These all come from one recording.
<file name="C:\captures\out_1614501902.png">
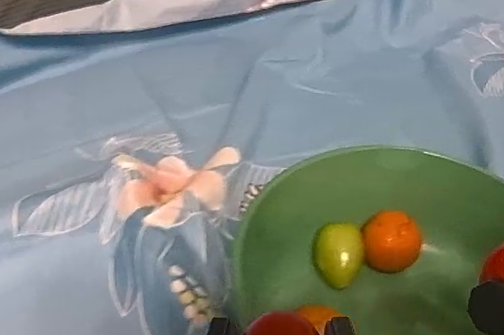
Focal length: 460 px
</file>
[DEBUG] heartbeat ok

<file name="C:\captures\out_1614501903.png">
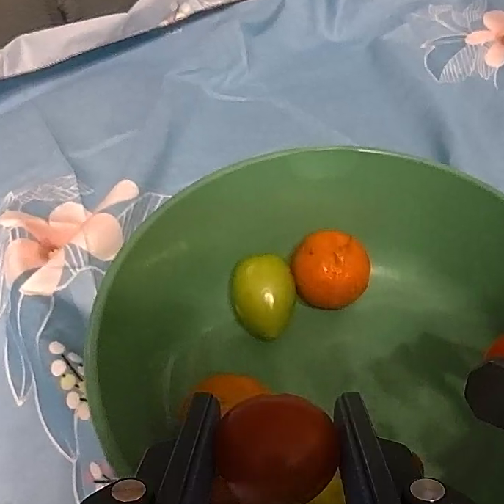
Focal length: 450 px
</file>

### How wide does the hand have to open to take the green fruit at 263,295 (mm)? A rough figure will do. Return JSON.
{"answer_mm": 34}

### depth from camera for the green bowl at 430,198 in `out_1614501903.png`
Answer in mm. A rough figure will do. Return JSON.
{"answer_mm": 223}

